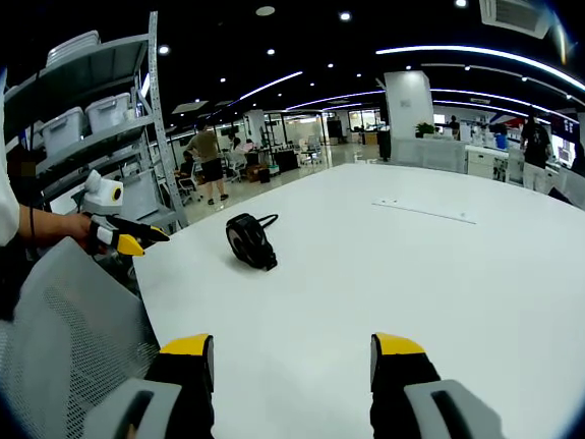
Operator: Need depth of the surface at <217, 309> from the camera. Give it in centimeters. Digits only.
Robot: 27.7
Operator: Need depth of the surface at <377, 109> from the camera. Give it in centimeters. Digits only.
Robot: 506.4
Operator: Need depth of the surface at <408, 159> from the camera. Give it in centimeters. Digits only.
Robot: 102.5
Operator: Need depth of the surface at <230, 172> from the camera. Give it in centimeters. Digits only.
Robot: 542.0
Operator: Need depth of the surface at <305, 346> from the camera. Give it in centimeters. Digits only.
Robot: 20.2
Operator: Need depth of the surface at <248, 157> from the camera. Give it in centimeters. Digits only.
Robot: 505.9
